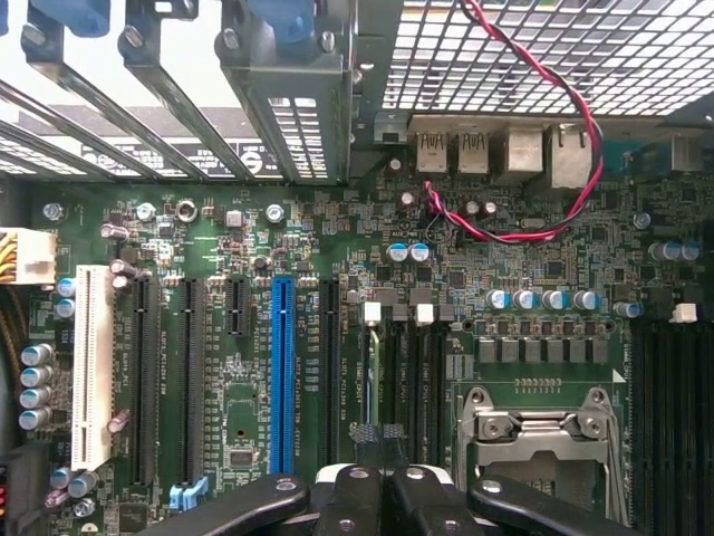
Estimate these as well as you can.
What depth would a depth sensor at the camera report for pixel (607, 181)? Answer in inches. Answer in a sentence. -> Pixel (607, 181) lies at roughly 8.1 inches from the camera.
How far is it from pixel (40, 32) over to the CPU socket seen at (543, 437)? Answer in inches. Answer in a sentence. Write can't see it for anything that's not in the picture. -> A string stretched from pixel (40, 32) to the CPU socket seen at (543, 437) would measure 8.6 inches.
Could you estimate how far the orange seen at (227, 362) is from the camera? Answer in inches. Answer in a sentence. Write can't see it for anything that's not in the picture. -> can't see it
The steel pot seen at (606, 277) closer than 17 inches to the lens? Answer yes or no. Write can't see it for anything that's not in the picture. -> can't see it
